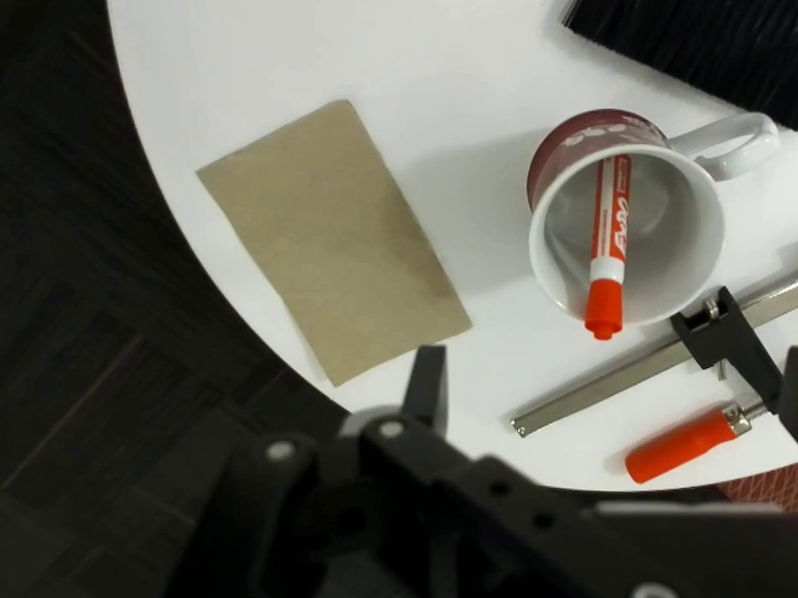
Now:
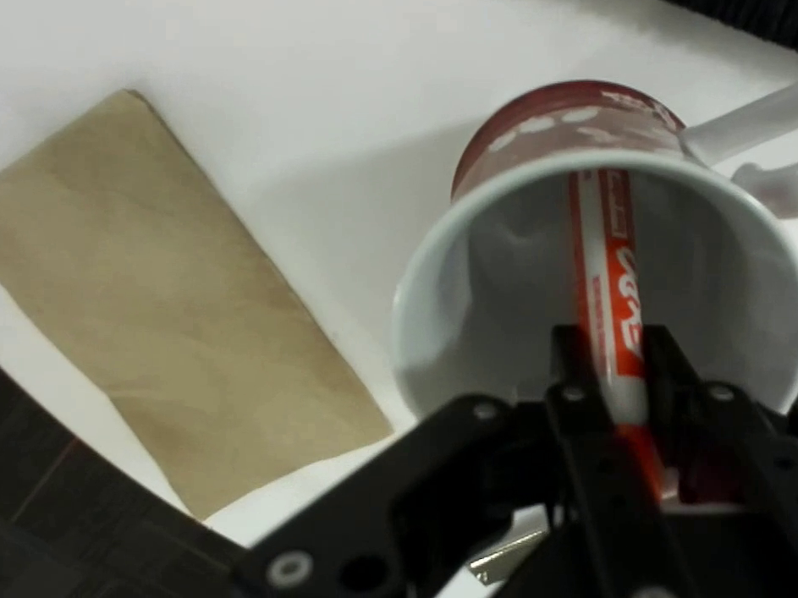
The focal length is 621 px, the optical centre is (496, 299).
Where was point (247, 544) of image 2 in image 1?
[360, 410]
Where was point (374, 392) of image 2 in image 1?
[462, 299]
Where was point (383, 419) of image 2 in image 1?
[466, 318]
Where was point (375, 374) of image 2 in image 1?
[464, 287]
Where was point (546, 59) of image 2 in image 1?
[590, 96]
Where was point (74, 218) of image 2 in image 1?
[289, 177]
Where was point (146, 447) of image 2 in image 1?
[304, 335]
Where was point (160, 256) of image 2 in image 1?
[340, 203]
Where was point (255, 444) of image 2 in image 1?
[379, 333]
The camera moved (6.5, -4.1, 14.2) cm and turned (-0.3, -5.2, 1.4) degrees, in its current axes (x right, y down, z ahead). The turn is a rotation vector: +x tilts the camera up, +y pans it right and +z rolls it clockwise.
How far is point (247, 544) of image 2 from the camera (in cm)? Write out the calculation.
In image 1: (360, 410)
Lens distortion: small
Without the rotation = (360, 410) rotated by (0.3, 5.2, -1.4) degrees = (421, 408)
Parallax in x = 421 - 247 = 174 px
Pixels from centre = 421 - 496 = -75 px
Depth = (focal length * move right - pixels from centre * move ahead) / parallax = (621 * 6.5 - (-75) * 14.2) / 174 = (4036.5 - (-1065)) / 174 = 5101.5 / 174 = 29.3 cm
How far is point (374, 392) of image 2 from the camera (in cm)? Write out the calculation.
In image 1: (462, 299)
Lens distortion: small
Without the rotation = (462, 299) rotated by (0.3, 5.2, -1.4) degrees = (518, 296)
Parallax in x = 518 - 374 = 144 px
Pixels from centre = 518 - 496 = 22 px
Depth = (focal length * move right - pixels from centre * move ahead) / parallax = (621 * 6.5 - 22 * 14.2) / 144 = (4036.5 - 312.4) / 144 = 3724.1 / 144 = 25.9 cm
